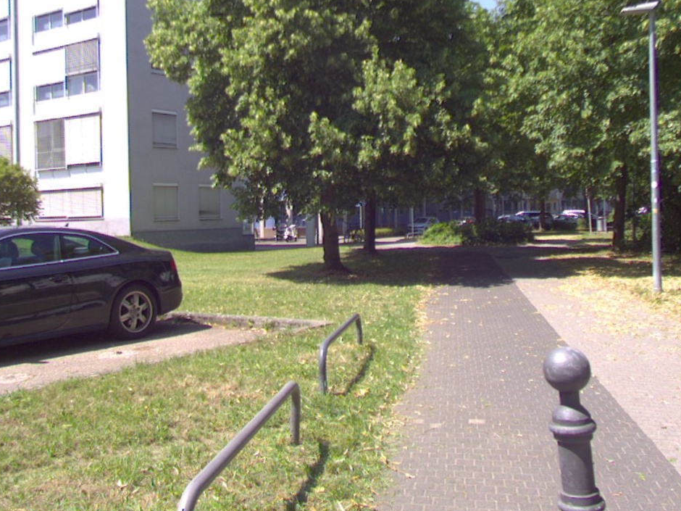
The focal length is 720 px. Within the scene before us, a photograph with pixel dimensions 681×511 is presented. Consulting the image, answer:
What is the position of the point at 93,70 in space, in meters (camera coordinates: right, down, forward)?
(-10.41, -7.54, 29.23)

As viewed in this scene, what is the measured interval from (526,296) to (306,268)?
9.09 metres

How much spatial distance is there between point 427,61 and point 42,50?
21743mm

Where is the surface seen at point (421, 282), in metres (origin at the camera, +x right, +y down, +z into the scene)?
(1.65, 0.52, 15.32)

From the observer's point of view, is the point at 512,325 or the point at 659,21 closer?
the point at 512,325

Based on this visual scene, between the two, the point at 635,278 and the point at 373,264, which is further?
the point at 373,264

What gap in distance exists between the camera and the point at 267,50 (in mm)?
14014

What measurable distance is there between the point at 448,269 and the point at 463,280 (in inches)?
135

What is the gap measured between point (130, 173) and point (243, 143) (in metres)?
15.8

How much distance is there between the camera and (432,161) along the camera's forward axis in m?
14.8

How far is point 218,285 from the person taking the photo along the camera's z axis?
14871 millimetres

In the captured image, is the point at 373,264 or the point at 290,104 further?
the point at 373,264

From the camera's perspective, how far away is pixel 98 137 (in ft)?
96.3

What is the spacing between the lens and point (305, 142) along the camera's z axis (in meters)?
14.9

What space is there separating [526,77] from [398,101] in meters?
3.48

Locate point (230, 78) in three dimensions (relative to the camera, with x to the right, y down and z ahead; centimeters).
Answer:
(-222, -344, 1417)

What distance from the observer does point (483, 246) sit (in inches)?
1168

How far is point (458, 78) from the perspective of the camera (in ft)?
51.9

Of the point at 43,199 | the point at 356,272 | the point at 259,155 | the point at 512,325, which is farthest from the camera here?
the point at 43,199

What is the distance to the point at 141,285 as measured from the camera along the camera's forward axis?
28.2ft

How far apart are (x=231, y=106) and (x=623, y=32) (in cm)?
858

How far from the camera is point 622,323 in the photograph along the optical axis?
9.17 meters

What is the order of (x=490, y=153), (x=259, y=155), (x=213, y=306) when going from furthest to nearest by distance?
(x=490, y=153) > (x=259, y=155) > (x=213, y=306)
